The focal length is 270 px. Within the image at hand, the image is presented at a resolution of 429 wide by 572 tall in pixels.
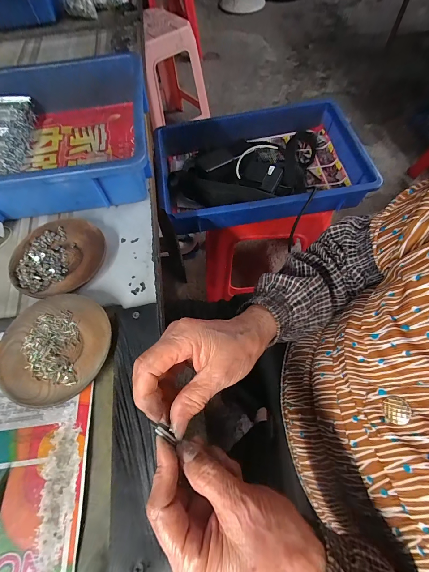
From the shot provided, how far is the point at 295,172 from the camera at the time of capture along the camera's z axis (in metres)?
0.640

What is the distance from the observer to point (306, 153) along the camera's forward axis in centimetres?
66.5

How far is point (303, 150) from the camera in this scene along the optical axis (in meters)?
0.670

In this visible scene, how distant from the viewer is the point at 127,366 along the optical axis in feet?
0.916

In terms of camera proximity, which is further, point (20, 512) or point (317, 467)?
point (317, 467)

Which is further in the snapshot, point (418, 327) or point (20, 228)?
point (20, 228)

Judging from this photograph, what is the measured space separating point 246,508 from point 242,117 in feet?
2.342

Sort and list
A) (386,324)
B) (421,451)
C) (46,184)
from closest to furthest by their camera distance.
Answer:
(421,451) < (386,324) < (46,184)

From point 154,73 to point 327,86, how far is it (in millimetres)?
1145

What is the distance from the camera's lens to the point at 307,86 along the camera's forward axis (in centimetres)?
170.2

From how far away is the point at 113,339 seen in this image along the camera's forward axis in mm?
288

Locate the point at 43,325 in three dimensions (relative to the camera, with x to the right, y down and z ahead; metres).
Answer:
(-0.188, 0.044, 0.299)

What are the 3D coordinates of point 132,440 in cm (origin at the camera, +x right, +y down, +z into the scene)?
(-7.4, 14.0, 24.7)

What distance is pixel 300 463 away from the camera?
328 millimetres

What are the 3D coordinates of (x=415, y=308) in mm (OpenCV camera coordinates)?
(153, 17, 207)

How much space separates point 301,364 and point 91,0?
3.489 feet

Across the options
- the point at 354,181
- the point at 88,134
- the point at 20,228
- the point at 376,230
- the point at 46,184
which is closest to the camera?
the point at 376,230

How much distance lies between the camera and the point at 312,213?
0.586 meters

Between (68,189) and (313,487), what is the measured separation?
468 millimetres

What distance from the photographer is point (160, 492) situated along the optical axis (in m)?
0.174

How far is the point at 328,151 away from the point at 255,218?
0.914 feet

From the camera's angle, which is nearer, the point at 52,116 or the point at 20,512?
the point at 20,512

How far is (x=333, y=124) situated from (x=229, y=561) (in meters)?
0.772
